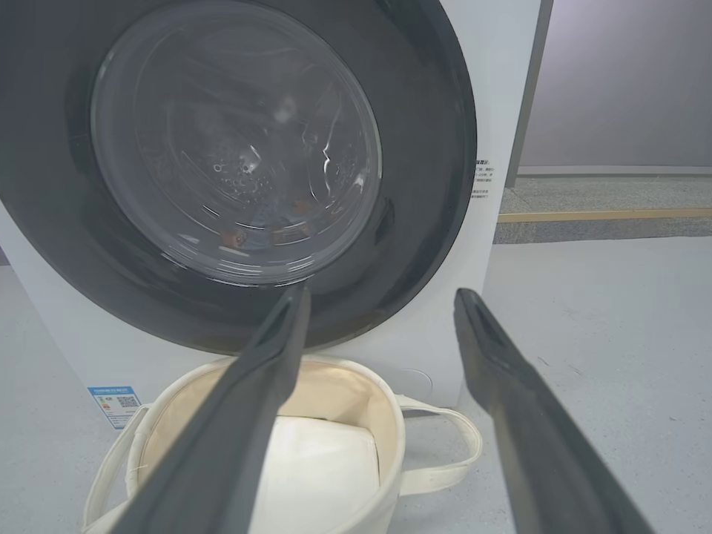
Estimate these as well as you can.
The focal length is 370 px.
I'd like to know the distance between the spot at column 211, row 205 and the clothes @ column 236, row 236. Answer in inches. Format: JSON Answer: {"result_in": 1.9}
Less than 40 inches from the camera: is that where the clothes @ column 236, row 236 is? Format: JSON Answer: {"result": true}
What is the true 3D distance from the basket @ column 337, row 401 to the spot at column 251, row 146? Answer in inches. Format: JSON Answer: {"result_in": 14.7}
